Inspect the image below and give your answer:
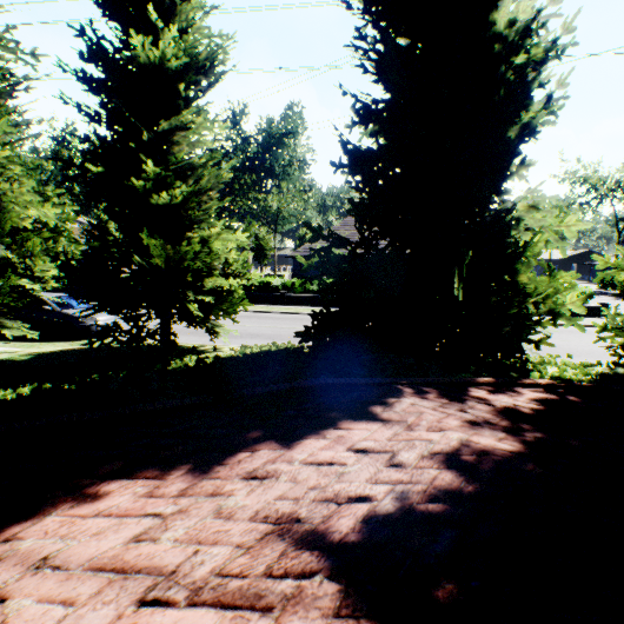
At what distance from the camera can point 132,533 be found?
2.07 metres

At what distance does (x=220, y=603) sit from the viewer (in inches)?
65.0

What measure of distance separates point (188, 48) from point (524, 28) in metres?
5.68

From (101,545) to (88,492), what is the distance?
54 cm

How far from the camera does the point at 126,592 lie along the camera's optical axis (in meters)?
1.71

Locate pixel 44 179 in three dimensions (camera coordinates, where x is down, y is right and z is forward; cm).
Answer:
(-2180, -4393, 6418)

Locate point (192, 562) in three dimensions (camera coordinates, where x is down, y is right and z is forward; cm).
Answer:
(121, -57, 187)

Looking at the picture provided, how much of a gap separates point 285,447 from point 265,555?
108 centimetres

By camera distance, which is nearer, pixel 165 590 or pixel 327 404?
pixel 165 590

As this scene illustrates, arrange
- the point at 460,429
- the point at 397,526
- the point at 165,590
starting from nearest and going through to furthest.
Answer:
the point at 165,590
the point at 397,526
the point at 460,429

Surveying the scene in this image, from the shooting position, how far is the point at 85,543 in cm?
201

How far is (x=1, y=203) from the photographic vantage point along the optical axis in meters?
9.45

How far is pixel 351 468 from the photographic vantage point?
270 centimetres

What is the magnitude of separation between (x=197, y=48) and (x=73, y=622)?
29.6 feet

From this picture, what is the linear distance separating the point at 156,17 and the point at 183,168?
2504 millimetres

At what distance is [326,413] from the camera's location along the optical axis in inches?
143

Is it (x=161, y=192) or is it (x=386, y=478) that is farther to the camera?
(x=161, y=192)

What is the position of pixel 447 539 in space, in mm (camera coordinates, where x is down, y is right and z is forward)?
(1221, 732, 1997)

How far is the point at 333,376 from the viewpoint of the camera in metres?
4.99

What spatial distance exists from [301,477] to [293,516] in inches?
15.5

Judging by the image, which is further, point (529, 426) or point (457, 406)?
point (457, 406)

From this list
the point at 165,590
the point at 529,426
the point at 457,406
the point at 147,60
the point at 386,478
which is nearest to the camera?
the point at 165,590

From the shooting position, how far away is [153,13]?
6.65 metres
